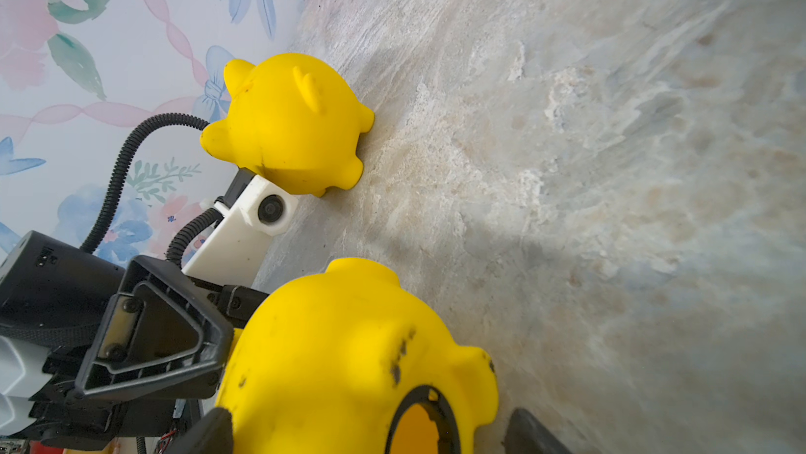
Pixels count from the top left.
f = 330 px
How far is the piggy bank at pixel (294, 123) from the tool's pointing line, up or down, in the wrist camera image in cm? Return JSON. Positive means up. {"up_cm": 5.2}
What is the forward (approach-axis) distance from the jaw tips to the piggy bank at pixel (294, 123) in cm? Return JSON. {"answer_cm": 17.8}
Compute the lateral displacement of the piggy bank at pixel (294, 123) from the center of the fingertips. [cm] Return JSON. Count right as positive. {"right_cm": -5.8}
